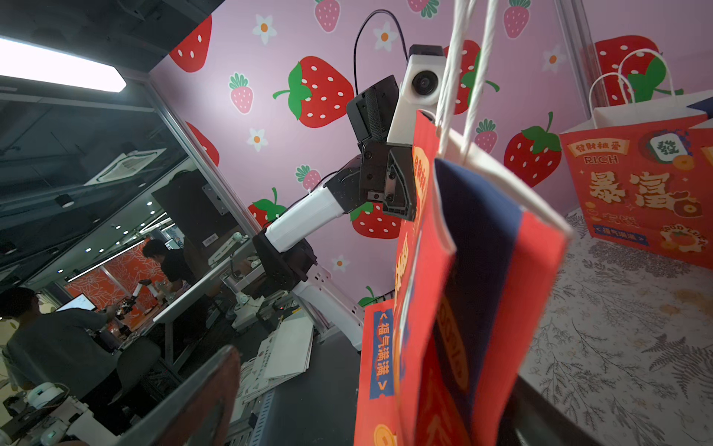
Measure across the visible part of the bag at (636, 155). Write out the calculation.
Physical span ≈ 27.6 cm
Edge pixels: (636, 103), (636, 247)
Span in the image = 247 − 103 = 144 px
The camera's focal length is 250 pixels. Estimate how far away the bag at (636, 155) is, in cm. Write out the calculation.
Depth = focal length × physical span ÷ span in the image = 250 × 27.6 ÷ 144 = 47.9 cm
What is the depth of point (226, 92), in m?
0.704
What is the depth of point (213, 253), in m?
0.900
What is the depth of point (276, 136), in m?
0.738
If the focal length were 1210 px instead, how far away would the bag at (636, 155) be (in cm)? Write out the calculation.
Depth = focal length × physical span ÷ span in the image = 1210 × 27.6 ÷ 144 = 231.9 cm
